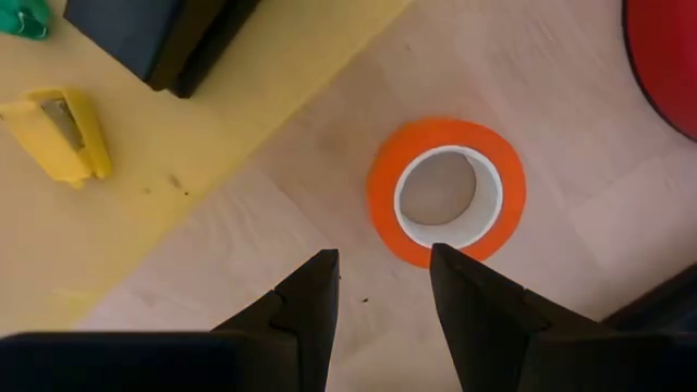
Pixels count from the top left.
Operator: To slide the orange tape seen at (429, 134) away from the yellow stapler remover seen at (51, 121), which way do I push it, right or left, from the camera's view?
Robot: Right.
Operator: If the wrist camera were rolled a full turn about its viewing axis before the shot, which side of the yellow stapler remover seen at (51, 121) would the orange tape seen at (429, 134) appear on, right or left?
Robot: Right.
